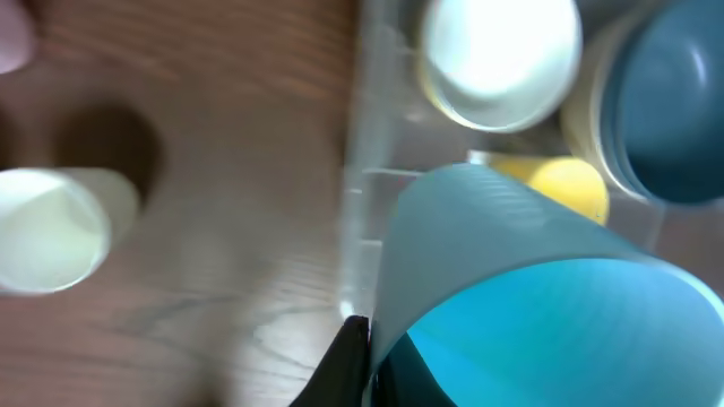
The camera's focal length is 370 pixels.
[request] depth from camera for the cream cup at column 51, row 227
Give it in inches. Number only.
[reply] 10.6
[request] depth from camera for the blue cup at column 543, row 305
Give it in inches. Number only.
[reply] 5.3
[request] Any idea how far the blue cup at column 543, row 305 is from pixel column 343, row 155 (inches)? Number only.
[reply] 8.8
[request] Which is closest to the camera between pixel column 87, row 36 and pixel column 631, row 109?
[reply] pixel column 87, row 36
